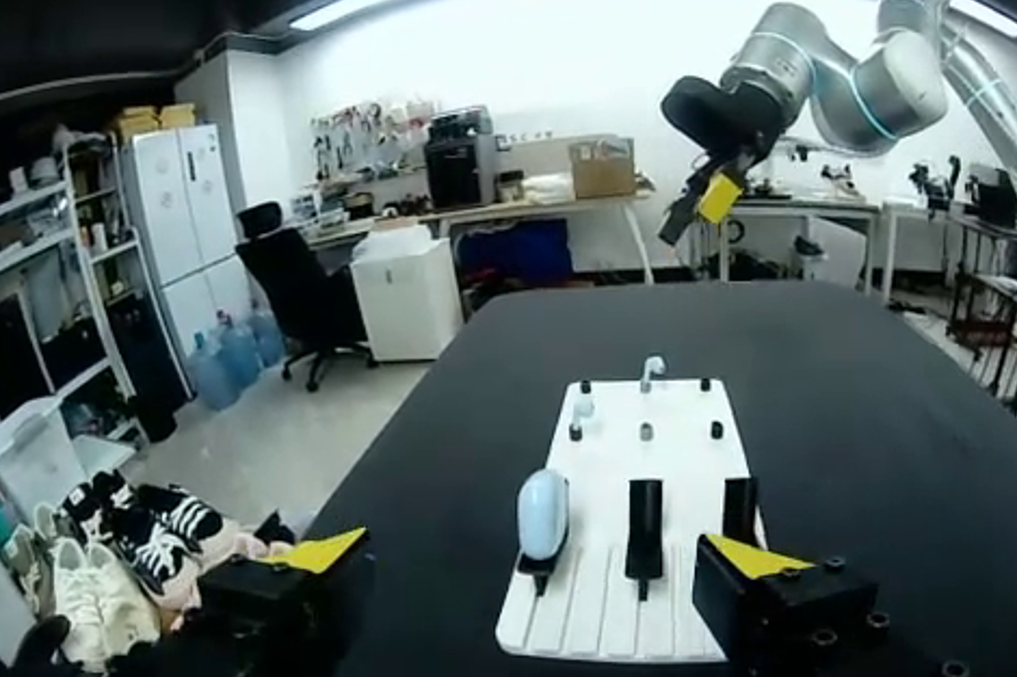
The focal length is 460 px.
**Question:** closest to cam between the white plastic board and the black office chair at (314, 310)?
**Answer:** the white plastic board

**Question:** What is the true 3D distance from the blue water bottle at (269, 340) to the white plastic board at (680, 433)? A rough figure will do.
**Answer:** 3121 millimetres

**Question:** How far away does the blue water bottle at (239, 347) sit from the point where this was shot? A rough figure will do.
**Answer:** 2454 millimetres

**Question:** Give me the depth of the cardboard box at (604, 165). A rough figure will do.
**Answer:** 2337 millimetres

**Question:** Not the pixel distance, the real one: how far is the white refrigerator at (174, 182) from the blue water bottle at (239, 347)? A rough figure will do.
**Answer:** 1309 millimetres

